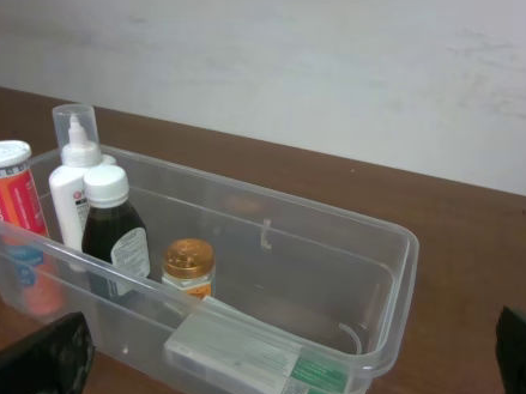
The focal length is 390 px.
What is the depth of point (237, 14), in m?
0.600
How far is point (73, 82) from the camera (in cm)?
77.1
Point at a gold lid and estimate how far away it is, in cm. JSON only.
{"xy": [188, 258], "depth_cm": 30.9}
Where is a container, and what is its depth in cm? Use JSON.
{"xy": [315, 262], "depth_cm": 30.6}
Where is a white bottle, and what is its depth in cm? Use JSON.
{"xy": [82, 155], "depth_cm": 31.2}
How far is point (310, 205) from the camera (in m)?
0.285
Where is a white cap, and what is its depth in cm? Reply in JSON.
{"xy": [106, 181], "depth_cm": 28.0}
